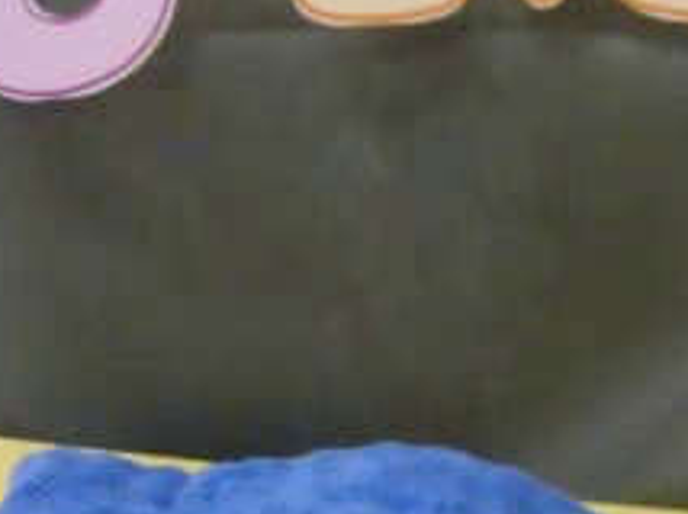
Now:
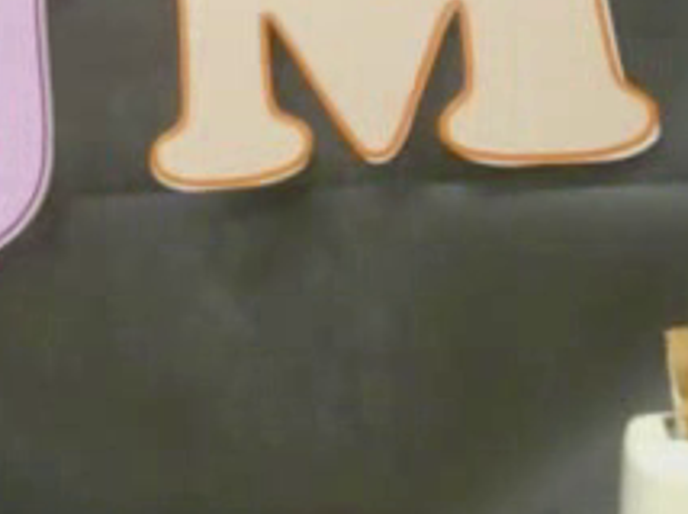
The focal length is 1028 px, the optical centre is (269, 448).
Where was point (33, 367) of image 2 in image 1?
[147, 217]
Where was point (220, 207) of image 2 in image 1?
[366, 47]
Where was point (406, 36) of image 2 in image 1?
out of view
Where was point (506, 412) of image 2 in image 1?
[665, 284]
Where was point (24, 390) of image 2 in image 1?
[135, 241]
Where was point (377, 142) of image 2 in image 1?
out of view
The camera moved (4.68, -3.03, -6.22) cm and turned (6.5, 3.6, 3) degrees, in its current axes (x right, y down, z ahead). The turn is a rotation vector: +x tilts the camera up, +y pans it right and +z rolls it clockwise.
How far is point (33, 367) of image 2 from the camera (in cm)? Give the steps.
Match in image 1: (147, 217)
Lens distortion: too large to triangulate
Estimated depth ~ 83.7 cm
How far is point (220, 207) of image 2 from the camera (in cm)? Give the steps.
Match in image 1: (366, 47)
Lens distortion: too large to triangulate
Estimated depth ~ 76.4 cm
